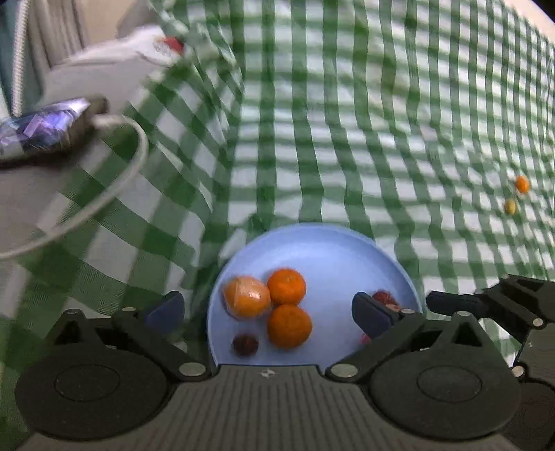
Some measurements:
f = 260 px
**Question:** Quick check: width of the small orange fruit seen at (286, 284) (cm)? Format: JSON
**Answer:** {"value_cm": 3.5}

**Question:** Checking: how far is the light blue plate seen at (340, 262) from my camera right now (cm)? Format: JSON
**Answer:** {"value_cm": 26.3}

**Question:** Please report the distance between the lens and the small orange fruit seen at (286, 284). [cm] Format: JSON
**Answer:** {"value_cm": 22.7}

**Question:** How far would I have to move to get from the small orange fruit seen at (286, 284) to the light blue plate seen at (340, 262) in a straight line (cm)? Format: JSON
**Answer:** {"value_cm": 7.1}

